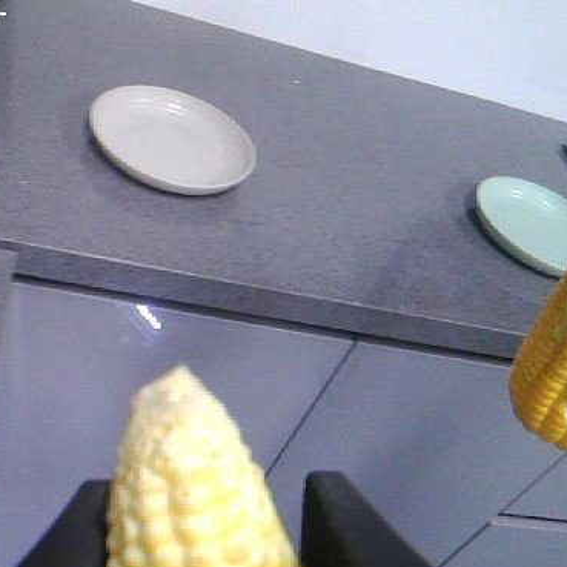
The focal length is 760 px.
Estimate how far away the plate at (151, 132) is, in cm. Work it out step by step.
True size ≈ 19.3 cm
Opposite edges: (91, 110), (250, 170)
Size in pixels = √((250 - 91)² + (170 - 110)²) = 170 px
Distance = focal length × true size / size in pixels = 760 × 19.3 / 170 = 86.3 cm
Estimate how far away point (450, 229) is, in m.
0.967
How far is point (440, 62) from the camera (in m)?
1.257
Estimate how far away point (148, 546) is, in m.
0.090
